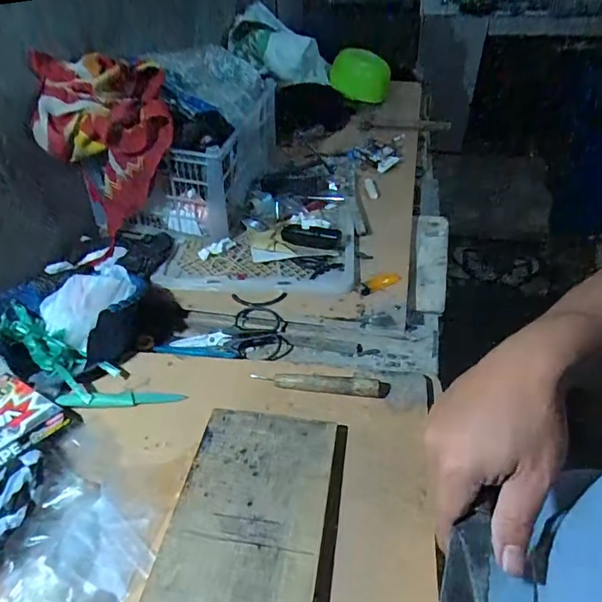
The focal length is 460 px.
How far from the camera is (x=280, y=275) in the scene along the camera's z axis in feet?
2.647

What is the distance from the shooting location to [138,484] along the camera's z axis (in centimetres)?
55.6

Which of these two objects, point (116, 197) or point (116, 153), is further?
point (116, 197)

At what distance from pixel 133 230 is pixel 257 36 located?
0.812 m

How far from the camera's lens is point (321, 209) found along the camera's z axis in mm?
973

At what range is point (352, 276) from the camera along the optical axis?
2.558ft

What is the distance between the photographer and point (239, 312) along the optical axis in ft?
2.454

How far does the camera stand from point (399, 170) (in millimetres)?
1103

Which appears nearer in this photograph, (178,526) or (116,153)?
(178,526)

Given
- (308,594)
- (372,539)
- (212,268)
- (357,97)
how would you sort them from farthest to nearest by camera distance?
(357,97), (212,268), (372,539), (308,594)

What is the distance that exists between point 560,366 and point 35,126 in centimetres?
78.4

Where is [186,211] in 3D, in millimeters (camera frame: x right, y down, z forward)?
(-215, -167, 863)

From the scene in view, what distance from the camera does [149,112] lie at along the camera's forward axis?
747mm

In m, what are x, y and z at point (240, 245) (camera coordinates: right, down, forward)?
(-0.112, -0.104, 0.862)

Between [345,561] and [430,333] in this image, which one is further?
[430,333]

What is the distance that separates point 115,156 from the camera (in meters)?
0.772

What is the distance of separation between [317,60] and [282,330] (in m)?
0.953

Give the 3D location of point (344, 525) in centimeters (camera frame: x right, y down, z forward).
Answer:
(4.6, 23.9, 49.3)

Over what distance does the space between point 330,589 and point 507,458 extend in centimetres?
26.5

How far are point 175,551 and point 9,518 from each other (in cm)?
17.0

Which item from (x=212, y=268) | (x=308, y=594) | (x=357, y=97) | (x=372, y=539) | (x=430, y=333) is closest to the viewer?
(x=308, y=594)

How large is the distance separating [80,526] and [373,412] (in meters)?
0.368

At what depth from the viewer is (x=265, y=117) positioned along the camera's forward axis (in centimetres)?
99.4
